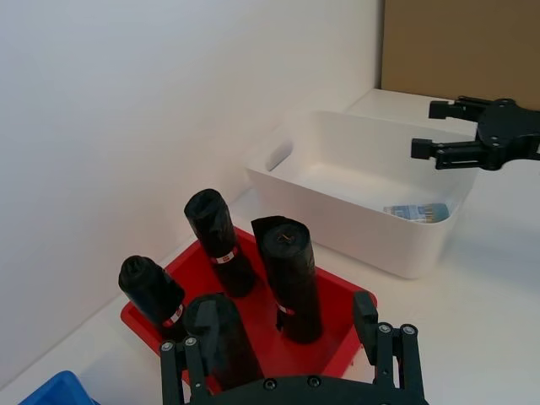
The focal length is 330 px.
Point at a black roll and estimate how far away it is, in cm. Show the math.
Location: (283, 240)
Edge pixels: (269, 284), (315, 273)
Apparent span = √((315 − 269)² + (284 − 273)²) = 47 px
True span ≈ 4.5 cm
Distance from the camera = focal length × true span ÷ apparent span = 330 × 4.5 ÷ 47 = 31.6 cm
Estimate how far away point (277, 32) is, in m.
0.564
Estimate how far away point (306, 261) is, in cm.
29.9
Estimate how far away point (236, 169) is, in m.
0.602
